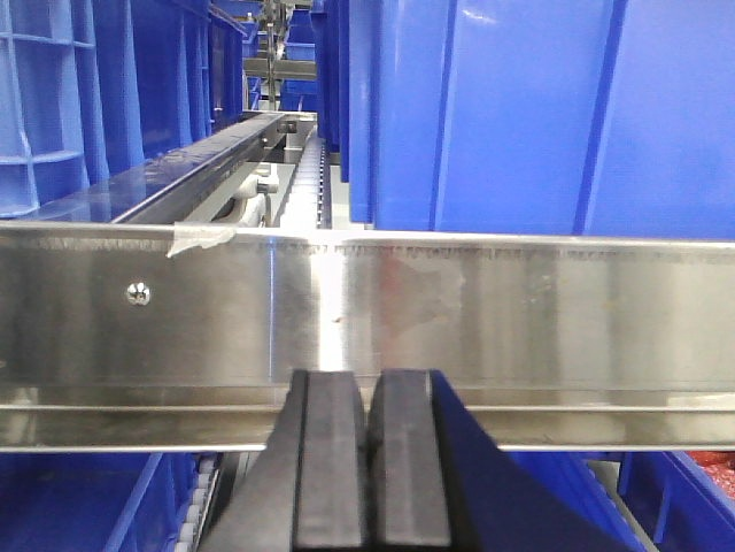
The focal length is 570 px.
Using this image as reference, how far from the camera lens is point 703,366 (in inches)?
10.22

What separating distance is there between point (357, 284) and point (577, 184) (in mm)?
111

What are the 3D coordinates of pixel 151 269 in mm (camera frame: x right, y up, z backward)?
(-81, -5, -215)

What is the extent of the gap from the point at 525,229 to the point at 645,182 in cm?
5.6

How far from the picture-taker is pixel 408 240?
0.220m

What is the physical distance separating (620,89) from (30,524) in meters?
0.999

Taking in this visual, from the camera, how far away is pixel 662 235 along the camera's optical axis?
26.4 centimetres

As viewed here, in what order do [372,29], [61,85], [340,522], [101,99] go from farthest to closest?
[101,99]
[61,85]
[372,29]
[340,522]

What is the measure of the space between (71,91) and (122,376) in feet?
0.509

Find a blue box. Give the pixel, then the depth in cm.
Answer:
(527, 114), 24.2 cm

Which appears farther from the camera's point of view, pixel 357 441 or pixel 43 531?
pixel 43 531

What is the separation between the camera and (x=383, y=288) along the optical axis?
226 millimetres

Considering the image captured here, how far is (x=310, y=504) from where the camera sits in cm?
7.8

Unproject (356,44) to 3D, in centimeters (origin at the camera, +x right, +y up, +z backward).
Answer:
(-0.5, 9.8, -26.2)

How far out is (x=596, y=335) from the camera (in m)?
0.238

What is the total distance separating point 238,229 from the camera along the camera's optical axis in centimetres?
21.8

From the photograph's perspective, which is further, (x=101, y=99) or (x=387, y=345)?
(x=101, y=99)

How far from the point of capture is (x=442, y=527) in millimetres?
77
